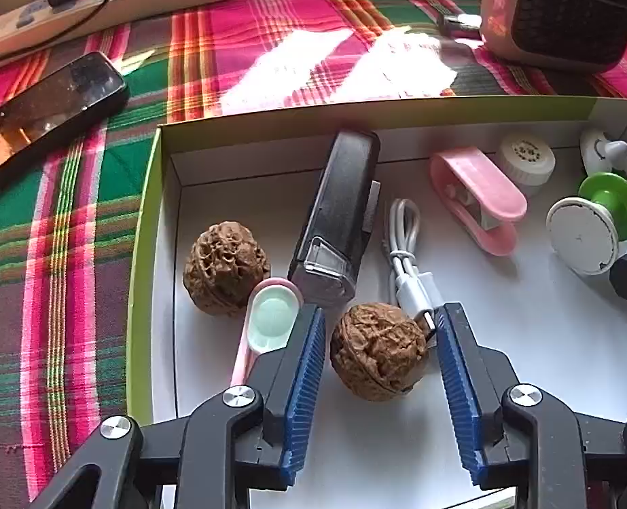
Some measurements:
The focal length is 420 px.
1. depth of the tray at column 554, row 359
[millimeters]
Roughly 128 millimetres.
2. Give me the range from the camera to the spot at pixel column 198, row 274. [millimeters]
About 126 millimetres.
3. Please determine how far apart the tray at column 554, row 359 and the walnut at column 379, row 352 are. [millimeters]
Best guess: 71 millimetres.
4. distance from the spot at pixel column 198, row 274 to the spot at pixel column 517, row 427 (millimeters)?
The distance is about 97 millimetres.
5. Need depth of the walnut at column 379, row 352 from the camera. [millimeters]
Around 108 millimetres.
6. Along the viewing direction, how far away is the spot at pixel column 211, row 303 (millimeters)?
It's roughly 127 millimetres from the lens.
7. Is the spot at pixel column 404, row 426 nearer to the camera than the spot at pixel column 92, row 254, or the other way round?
The closer one is the spot at pixel column 404, row 426.
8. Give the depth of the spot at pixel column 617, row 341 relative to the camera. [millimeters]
Roughly 129 millimetres from the viewpoint.
